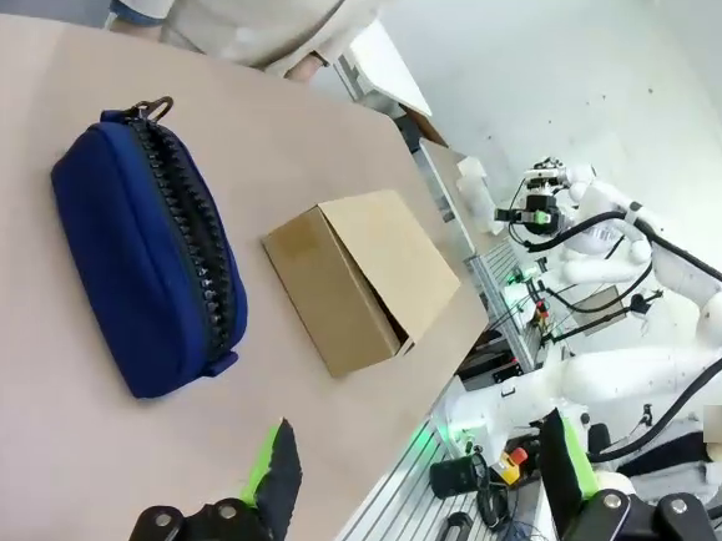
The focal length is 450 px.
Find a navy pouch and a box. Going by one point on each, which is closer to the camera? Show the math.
Navy pouch: at (135, 205), depth ≈ 23.6 cm
Box: at (368, 281), depth ≈ 48.0 cm
Comparison: 23.6 < 48.0
Closer: navy pouch
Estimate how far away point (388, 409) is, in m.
0.58
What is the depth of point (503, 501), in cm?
104.9
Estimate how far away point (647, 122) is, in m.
2.76
